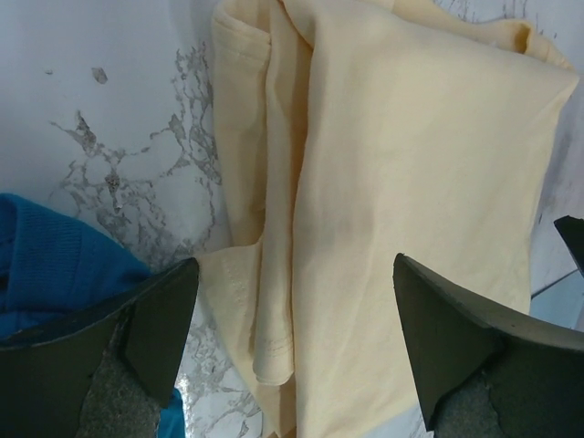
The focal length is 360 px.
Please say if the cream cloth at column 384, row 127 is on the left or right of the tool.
Right
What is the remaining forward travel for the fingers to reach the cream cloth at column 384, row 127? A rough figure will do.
2in
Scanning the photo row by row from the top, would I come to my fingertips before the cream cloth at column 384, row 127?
No
